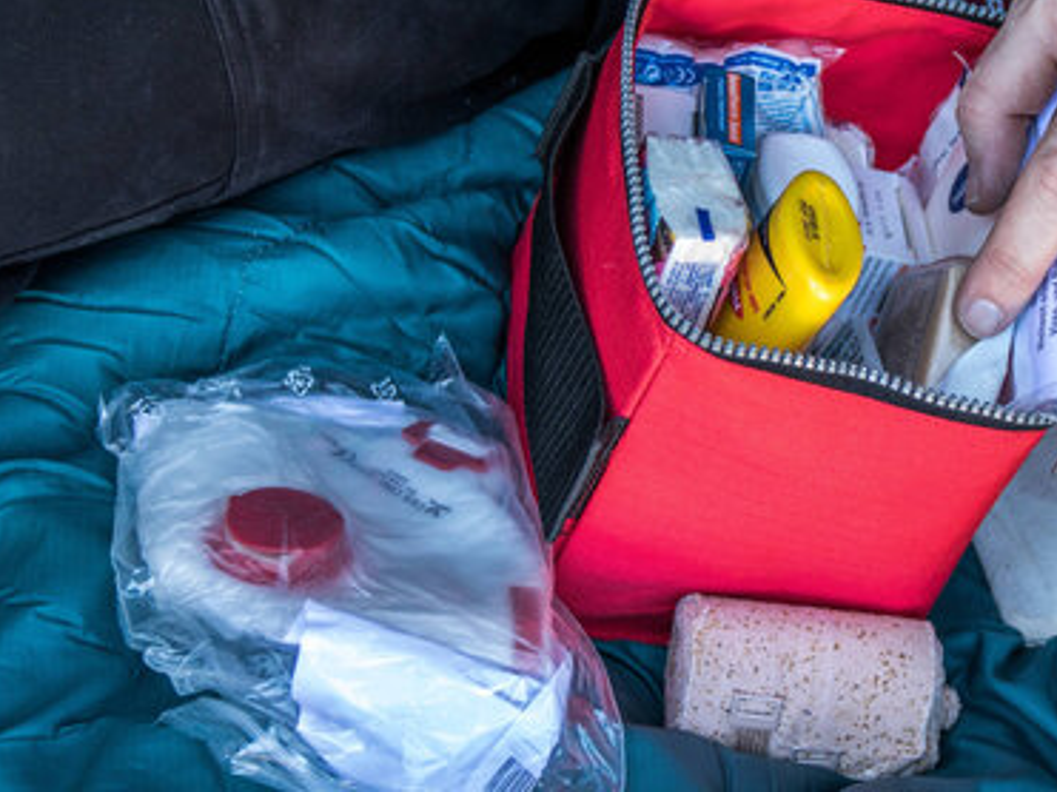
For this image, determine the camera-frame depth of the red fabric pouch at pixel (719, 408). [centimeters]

73.2 cm

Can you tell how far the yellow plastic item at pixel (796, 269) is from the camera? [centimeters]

73.0 cm

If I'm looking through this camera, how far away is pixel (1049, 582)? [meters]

0.833 m

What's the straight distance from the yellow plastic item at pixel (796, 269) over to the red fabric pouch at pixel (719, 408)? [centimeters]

5.2 cm

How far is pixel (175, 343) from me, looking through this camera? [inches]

32.2 in

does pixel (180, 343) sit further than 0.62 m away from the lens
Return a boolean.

true

